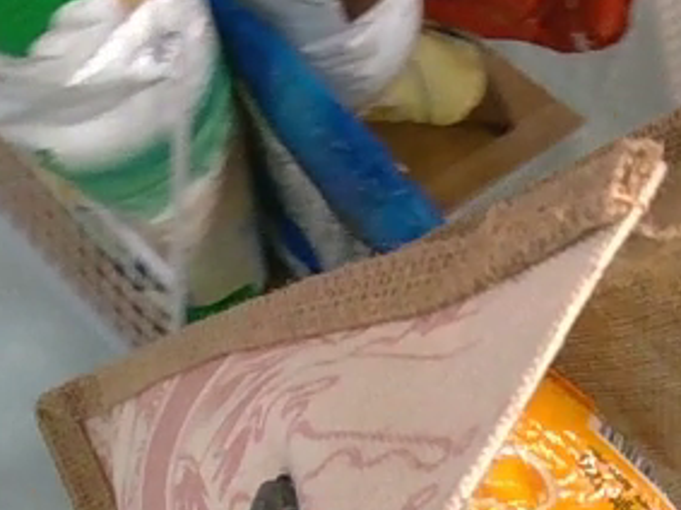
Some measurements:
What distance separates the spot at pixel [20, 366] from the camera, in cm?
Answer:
44.9 cm
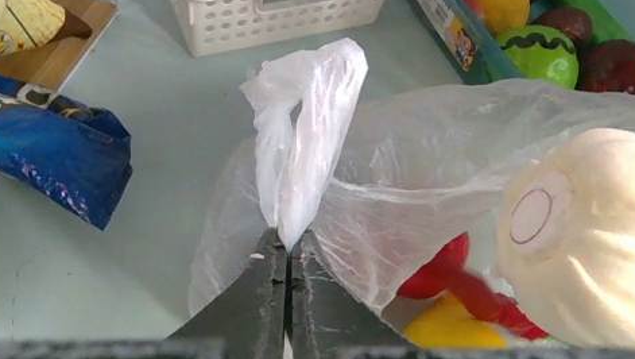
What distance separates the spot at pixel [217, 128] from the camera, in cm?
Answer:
49.4 cm
